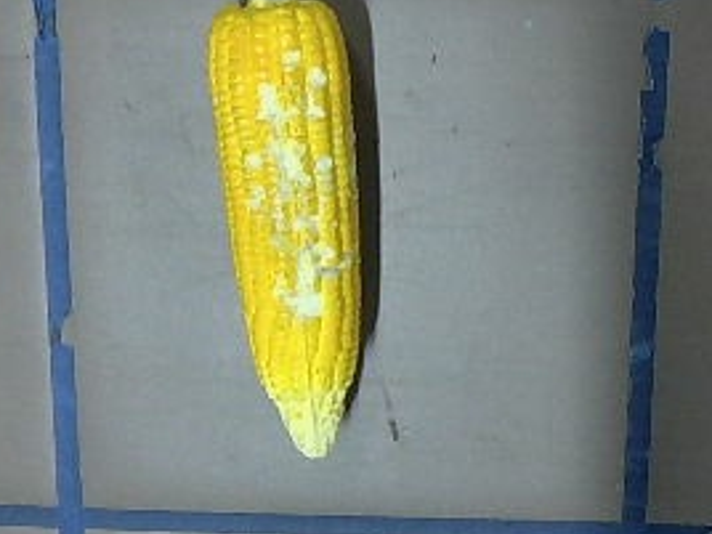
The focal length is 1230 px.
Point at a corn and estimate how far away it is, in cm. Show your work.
Position in the image: (277, 49)
Opposite edges: (228, 233), (357, 217)
Size in pixels = sqrt((357 - 228)**2 + (233 - 217)**2) = 130 px
Physical size ~ 4.8 cm
Distance = focal length * physical size / size in pixels = 1230 * 4.8 / 130 = 45.4 cm
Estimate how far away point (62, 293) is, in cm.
50.4
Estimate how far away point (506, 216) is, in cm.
49.4
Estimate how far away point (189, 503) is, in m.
0.522
